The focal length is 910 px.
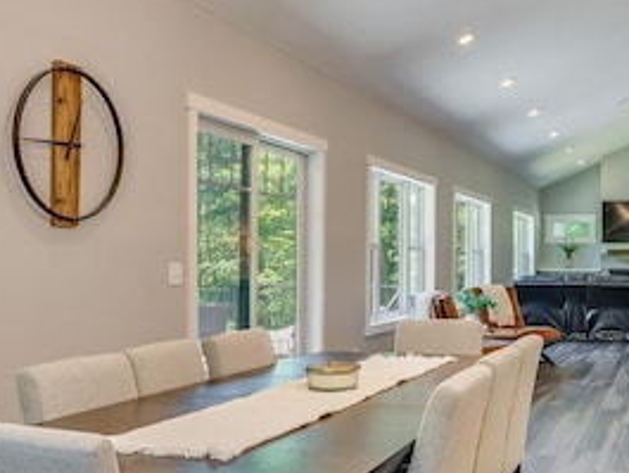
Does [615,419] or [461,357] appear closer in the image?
[461,357]

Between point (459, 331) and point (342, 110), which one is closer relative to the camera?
point (459, 331)

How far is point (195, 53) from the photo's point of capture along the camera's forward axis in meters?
5.05

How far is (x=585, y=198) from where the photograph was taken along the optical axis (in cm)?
1783

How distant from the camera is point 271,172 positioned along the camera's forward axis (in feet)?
21.0

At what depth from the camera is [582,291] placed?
41.0 feet

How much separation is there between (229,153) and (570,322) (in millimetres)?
8286

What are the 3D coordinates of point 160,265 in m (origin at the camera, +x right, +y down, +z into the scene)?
(-0.79, 0.15, 4.70)

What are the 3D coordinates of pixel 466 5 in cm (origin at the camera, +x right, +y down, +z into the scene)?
(104, -156, 640)

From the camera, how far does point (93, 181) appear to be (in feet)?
13.7

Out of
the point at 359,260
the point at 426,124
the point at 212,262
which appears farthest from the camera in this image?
the point at 426,124

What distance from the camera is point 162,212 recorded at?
15.5ft

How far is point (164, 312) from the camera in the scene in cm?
474

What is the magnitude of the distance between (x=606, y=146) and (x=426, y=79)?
29.8 feet

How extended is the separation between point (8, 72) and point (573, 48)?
6.13 m

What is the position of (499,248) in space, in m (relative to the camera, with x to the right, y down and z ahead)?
(2.86, 0.20, 14.09)

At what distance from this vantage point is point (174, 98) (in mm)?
4821

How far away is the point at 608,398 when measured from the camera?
7598 millimetres

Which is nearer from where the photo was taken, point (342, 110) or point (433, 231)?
point (342, 110)

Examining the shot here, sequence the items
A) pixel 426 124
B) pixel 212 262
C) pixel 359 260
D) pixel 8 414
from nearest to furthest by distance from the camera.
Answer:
pixel 8 414 → pixel 212 262 → pixel 359 260 → pixel 426 124

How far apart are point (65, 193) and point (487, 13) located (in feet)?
12.7

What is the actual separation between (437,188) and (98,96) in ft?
21.7

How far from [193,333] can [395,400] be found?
2.44m
